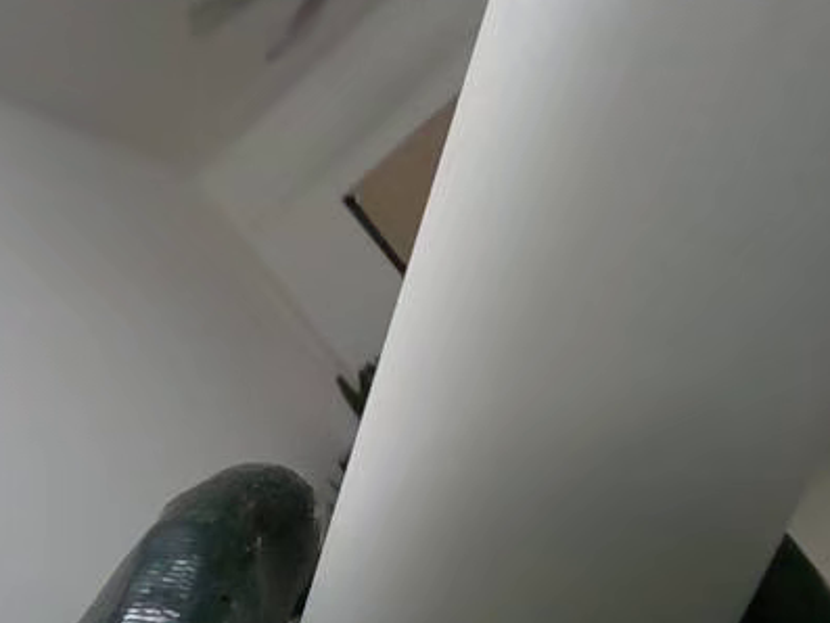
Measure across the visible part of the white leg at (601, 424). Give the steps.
Real span ≈ 3.2 cm
Edges: (382, 358), (804, 486)
Apparent span = √((804 − 382)² + (486 − 358)²) = 441 px
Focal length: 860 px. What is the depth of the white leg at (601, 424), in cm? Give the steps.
Depth = focal length × real span / apparent span = 860 × 3.2 / 441 = 6.2 cm
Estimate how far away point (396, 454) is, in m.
0.06
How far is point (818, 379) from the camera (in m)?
0.06
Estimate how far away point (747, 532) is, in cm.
6.0
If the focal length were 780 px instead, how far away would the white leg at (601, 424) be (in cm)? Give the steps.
Depth = focal length × real span / apparent span = 780 × 3.2 / 441 = 5.7 cm
